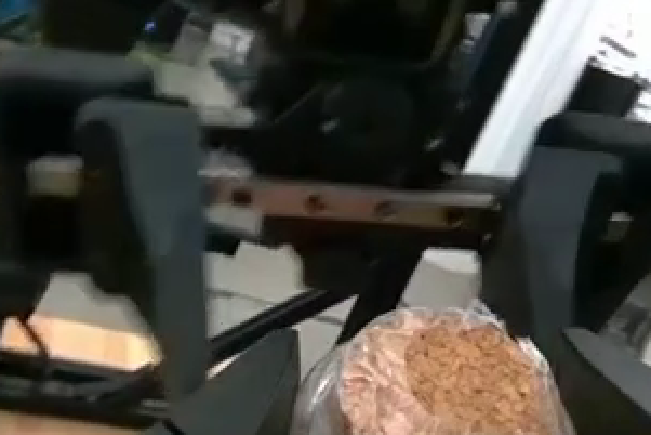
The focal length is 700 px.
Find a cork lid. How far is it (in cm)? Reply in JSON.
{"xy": [450, 407], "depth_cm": 8.4}
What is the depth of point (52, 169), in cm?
17.1
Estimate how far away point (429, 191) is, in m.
0.20
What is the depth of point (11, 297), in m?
0.59
